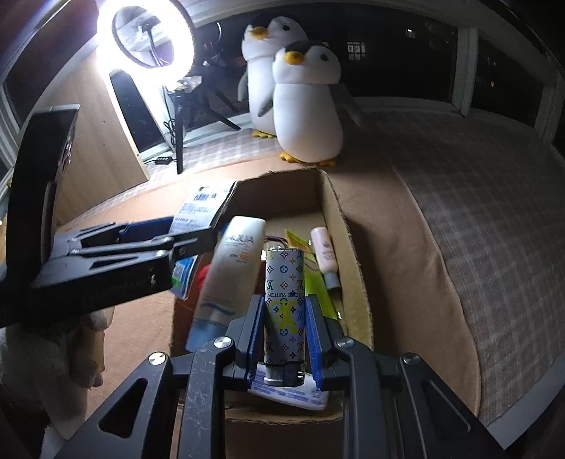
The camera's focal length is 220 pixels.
(1) I'd like the distance from the camera to the point at (165, 168). In mm, please.
Solution: Around 492 millimetres.
(2) Please identify which of the point at (341, 314) and the point at (282, 421) is nearest the camera.
Solution: The point at (282, 421).
(3) I want the depth gap: how far behind the point at (397, 299) is the point at (462, 219)? In mm, please.
Solution: Around 33 millimetres.
(4) What is the Euclidean distance between the point at (341, 314) and the point at (397, 299)? In mm, please.
Solution: Around 67 millimetres.
(5) what's the real distance the point at (282, 421) to the point at (165, 168)
In mm, please.
Solution: Around 588 millimetres.
(6) From the camera's point of view, is the point at (376, 172) more than 100 millimetres away?
Solution: Yes.
(7) How far is the point at (334, 152) from me, looking through this camera? In mm, please.
Solution: Around 329 millimetres.
